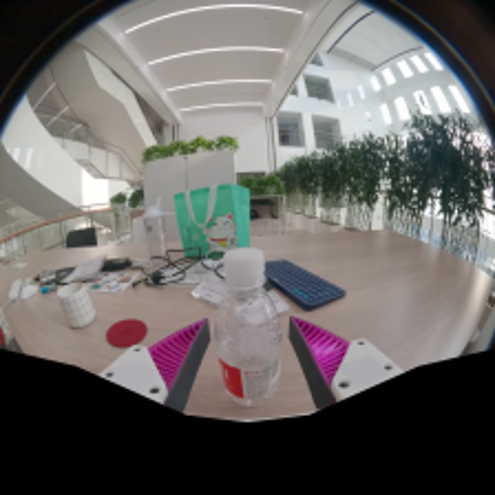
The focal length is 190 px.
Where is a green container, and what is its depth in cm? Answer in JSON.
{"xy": [215, 219], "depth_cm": 64.5}
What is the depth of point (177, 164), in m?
2.73
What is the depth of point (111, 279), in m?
0.50
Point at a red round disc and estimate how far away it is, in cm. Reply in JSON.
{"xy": [127, 332], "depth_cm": 27.2}
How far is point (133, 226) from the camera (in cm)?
108.8
